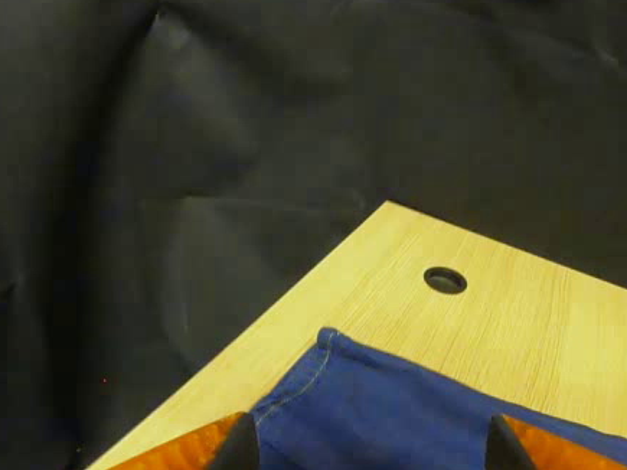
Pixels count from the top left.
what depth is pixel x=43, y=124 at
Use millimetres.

397 millimetres.

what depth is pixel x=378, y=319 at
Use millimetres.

471 millimetres.

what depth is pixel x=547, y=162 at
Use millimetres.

522 millimetres.

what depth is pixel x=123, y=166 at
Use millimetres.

597 millimetres.

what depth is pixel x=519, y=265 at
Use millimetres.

607 millimetres.

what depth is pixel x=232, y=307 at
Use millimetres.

792 millimetres.

